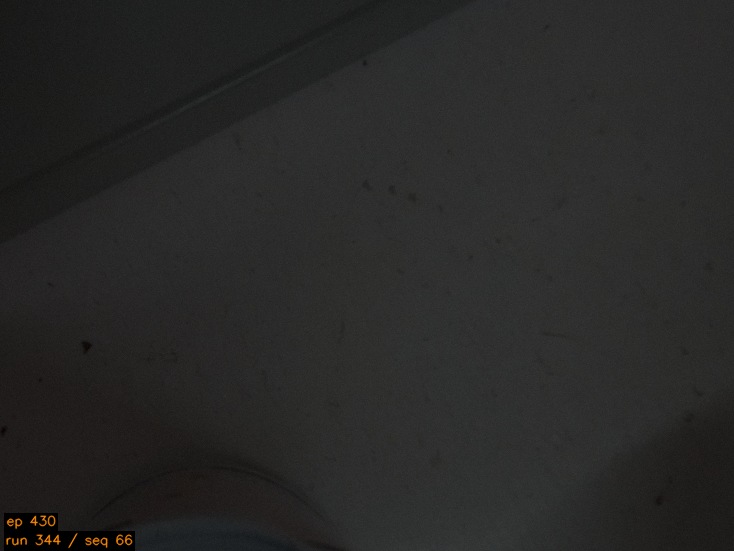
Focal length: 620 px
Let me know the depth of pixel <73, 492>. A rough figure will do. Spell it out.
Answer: Five inches.
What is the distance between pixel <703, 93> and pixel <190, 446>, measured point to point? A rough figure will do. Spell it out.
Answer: Six inches.
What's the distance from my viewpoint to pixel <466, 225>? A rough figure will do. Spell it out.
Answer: Six inches.
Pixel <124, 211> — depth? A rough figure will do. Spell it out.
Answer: Six inches.
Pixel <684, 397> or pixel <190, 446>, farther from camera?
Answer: Pixel <684, 397>.
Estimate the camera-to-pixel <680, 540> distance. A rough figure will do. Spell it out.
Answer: Seven inches.
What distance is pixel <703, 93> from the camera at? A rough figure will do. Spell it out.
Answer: Seven inches.
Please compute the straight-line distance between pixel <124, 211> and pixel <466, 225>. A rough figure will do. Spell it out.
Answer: Three inches.
